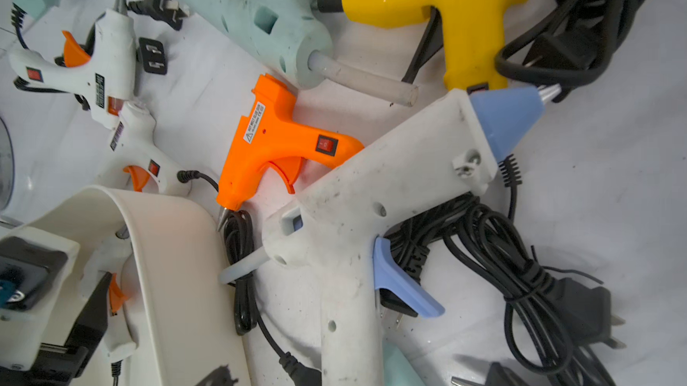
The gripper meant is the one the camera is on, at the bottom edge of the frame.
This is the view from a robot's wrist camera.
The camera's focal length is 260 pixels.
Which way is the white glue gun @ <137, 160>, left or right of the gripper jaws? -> left
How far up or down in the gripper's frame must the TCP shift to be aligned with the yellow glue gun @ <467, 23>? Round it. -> up by 12 centimetres
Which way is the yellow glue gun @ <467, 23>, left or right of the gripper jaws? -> right
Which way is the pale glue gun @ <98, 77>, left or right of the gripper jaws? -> left
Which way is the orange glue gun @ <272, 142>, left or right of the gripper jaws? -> left
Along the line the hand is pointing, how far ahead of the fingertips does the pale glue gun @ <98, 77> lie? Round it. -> ~23 centimetres
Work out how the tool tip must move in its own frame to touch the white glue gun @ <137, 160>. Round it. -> left by 23 centimetres, then up by 3 centimetres, then forward by 20 centimetres
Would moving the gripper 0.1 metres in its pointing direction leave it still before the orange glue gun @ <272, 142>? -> yes
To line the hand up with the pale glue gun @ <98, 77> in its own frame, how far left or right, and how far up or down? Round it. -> left by 27 centimetres, then up by 10 centimetres
